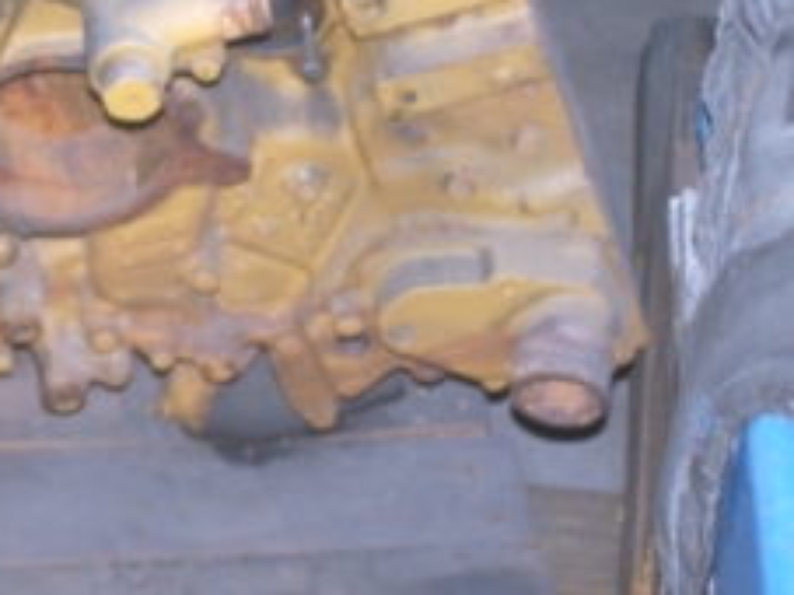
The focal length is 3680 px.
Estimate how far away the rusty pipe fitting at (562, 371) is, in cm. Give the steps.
Edges: (562, 296), (562, 429)
True size ≈ 7.2 cm
Size in the image = 429 − 296 = 133 px
Depth = focal length × true size / size in the image = 3680 × 7.2 / 133 = 199.2 cm
